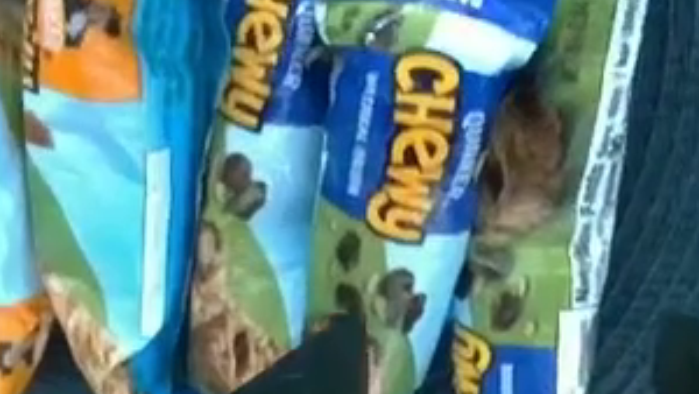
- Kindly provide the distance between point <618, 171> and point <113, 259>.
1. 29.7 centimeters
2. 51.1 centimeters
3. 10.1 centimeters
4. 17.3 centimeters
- 3. 10.1 centimeters
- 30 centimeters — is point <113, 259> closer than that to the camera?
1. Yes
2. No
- 1. Yes
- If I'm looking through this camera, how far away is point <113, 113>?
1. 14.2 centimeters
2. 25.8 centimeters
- 1. 14.2 centimeters
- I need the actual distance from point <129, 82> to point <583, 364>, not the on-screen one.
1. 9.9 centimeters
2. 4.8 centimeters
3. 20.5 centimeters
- 1. 9.9 centimeters
